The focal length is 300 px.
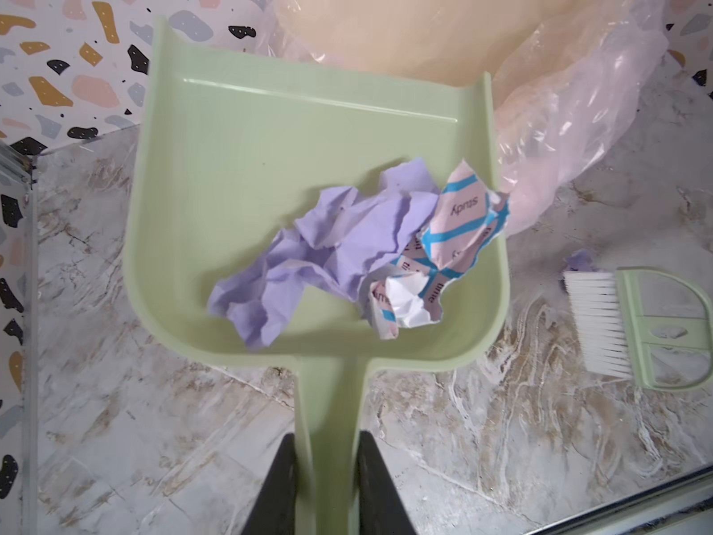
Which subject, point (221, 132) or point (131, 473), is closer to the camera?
point (221, 132)

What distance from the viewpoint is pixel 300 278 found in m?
0.118

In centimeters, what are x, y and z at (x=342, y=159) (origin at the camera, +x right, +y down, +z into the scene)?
(-0.7, -4.4, 13.5)

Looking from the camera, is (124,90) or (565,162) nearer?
(565,162)

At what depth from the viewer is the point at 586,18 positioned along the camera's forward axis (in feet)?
0.729

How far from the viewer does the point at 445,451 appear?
1.203 feet

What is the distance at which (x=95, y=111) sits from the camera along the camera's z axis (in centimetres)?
48.3

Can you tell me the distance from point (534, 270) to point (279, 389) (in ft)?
1.251

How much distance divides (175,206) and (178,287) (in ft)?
0.098

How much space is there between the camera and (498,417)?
1.257 ft

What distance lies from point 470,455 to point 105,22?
72.3 centimetres

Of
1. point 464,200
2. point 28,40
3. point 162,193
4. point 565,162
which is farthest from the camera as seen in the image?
point 28,40

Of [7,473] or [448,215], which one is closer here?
[448,215]

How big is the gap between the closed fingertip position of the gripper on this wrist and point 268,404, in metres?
0.319

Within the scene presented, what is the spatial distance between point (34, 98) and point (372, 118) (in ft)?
2.037

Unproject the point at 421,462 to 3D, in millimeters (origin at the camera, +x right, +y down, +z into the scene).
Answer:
(75, 218, 361)

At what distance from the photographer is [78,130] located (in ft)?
1.630

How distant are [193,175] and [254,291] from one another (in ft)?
0.166

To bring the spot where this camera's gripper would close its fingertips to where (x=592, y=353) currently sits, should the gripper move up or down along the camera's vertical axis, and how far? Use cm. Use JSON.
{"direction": "down", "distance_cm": 2.3}

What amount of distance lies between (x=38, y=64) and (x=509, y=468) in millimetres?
814

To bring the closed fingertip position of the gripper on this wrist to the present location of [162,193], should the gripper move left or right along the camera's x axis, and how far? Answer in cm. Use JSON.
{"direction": "left", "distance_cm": 6.0}

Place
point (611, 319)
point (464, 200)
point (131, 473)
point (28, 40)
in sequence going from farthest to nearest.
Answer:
point (28, 40), point (131, 473), point (611, 319), point (464, 200)

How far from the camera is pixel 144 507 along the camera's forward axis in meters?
0.325

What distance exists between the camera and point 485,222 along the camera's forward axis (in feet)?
0.417

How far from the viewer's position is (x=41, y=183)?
1.522 feet

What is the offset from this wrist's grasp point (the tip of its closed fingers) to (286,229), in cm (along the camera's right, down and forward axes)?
(-1.8, -6.9, 3.0)

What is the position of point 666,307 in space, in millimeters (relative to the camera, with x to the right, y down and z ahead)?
(402, 50, 439)
